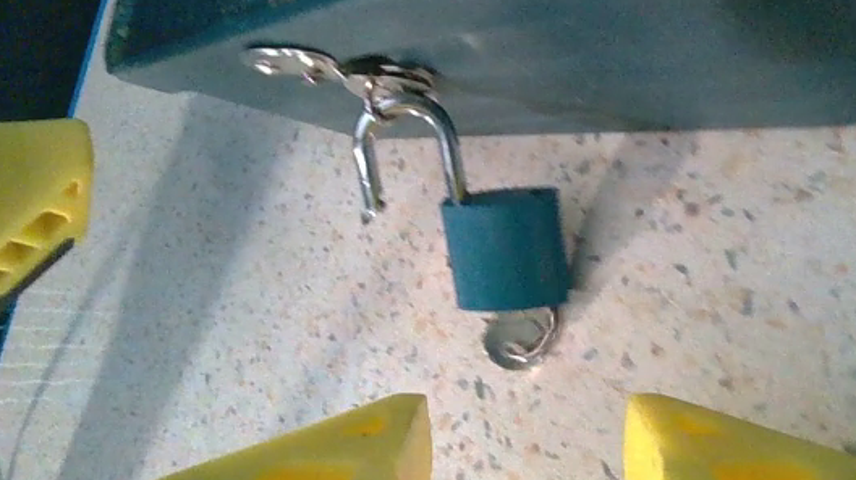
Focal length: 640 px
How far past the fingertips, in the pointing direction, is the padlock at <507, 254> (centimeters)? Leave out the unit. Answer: 3.9
